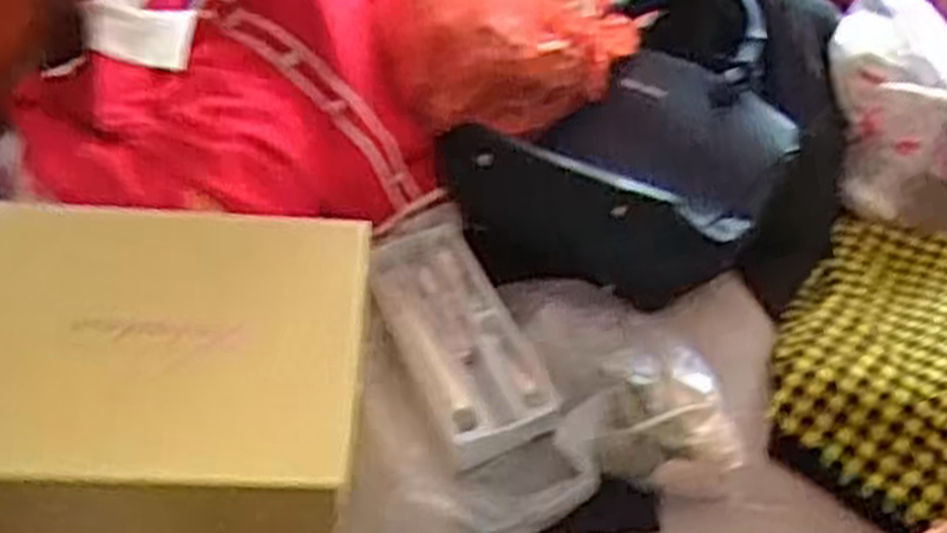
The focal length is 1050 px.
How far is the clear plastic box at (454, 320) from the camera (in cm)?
91.4
